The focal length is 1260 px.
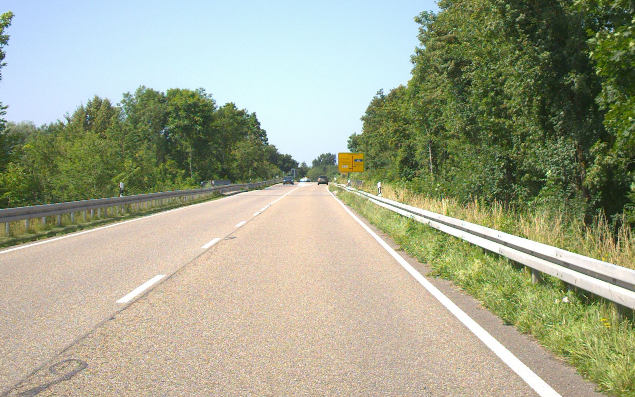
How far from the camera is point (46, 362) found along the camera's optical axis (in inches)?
404

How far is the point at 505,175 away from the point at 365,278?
20269mm

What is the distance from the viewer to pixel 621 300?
10482mm

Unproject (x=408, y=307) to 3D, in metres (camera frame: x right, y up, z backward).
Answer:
(1.06, -1.25, -14.66)

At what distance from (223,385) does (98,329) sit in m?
3.58

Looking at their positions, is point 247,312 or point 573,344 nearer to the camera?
point 573,344

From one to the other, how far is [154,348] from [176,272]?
27.5 feet

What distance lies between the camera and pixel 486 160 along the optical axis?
46.3m

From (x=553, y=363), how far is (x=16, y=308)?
6740mm

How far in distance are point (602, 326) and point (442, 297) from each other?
17.6ft

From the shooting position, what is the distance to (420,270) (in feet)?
66.6

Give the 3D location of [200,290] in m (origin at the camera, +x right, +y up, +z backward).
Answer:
(-1.54, -1.20, -16.70)

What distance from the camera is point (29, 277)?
18.5 meters

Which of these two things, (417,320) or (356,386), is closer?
(356,386)

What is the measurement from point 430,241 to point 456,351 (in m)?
13.6

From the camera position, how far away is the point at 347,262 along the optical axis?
22028 mm

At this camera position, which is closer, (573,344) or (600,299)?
(573,344)

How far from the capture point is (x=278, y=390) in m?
9.04

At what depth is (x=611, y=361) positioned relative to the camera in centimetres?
939

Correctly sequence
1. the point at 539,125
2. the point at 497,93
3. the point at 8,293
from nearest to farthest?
the point at 8,293 < the point at 539,125 < the point at 497,93

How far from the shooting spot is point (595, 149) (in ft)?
101

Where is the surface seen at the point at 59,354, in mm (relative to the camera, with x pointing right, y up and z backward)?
(-2198, -1320, -10778)

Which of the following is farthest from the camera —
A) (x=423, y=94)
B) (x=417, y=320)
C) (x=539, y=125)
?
(x=423, y=94)
